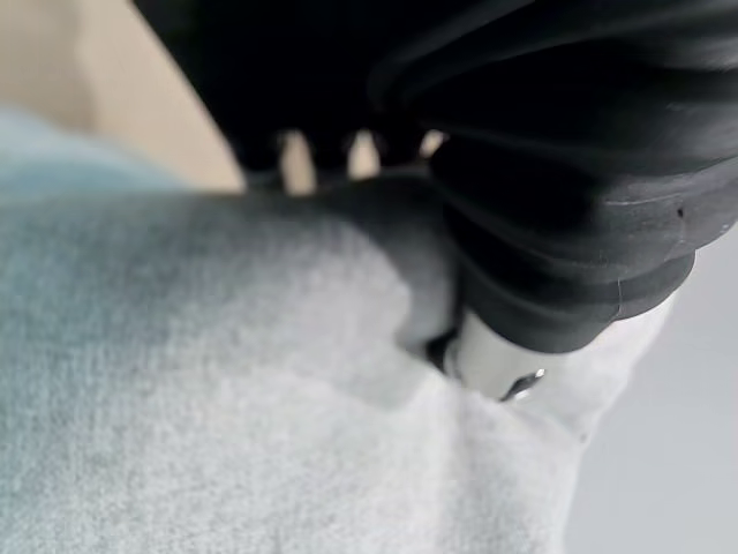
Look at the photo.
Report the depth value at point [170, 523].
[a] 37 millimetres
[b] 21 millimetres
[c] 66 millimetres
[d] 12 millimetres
c
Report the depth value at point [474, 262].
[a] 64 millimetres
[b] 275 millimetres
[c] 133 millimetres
a
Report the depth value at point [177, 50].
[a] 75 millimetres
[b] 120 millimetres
a
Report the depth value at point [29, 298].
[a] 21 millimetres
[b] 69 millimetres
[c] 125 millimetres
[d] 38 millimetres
b
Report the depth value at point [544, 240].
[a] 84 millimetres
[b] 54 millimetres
b
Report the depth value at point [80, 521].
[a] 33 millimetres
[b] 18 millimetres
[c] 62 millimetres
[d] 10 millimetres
c
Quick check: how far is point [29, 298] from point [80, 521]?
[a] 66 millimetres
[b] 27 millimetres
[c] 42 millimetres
c
